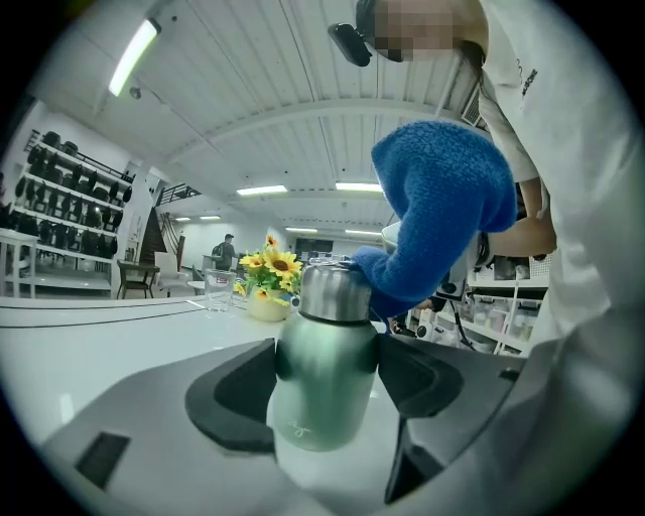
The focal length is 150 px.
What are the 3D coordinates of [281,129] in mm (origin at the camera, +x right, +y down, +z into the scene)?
(-618, -1877, 1720)

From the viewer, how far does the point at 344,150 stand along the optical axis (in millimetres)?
2058

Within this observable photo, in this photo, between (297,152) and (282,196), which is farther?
(282,196)

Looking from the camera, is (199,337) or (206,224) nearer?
(199,337)

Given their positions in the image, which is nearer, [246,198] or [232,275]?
[232,275]

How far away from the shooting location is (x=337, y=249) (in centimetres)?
496.7

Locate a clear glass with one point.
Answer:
[217, 287]

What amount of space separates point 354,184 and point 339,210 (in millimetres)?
1872

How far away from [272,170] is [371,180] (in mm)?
1975

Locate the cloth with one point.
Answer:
[435, 217]

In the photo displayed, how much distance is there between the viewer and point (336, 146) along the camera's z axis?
1.994 metres

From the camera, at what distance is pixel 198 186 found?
2907mm

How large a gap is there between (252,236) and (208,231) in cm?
184.8

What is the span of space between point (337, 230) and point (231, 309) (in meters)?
4.793

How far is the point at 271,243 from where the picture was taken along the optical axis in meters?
0.326

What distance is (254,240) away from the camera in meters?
4.646

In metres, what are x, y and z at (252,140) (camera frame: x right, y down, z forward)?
(-1.156, -1.923, 1.909)

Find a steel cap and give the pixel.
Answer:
(336,293)

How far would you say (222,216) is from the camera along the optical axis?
184.16 inches

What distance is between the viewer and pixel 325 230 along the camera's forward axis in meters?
4.988
